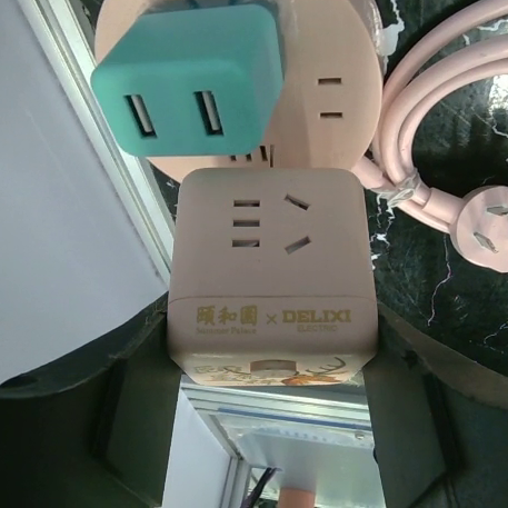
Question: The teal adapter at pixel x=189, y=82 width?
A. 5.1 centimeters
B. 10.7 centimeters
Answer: A.

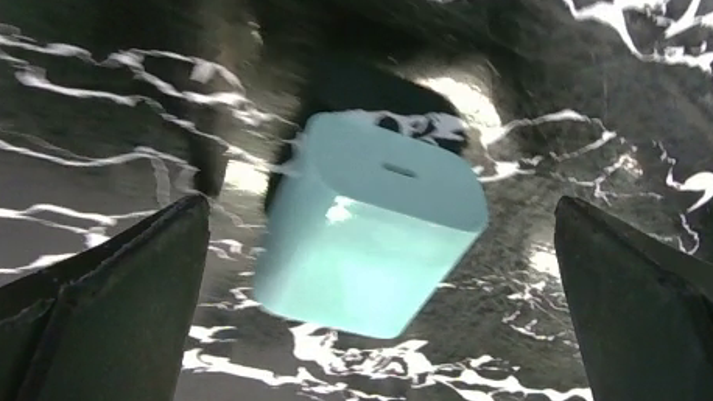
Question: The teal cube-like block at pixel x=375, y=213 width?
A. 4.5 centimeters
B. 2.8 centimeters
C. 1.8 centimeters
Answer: A.

